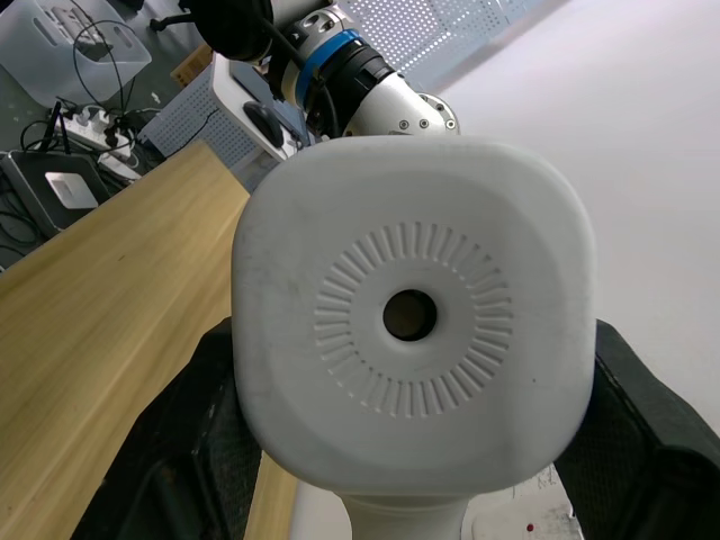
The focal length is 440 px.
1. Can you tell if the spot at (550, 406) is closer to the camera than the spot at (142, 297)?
yep
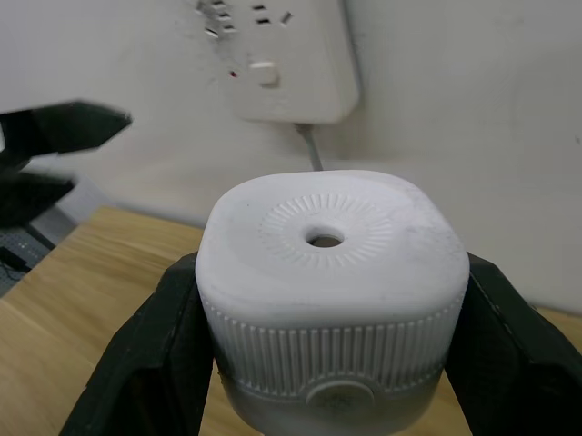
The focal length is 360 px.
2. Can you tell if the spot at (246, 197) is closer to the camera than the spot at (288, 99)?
yep
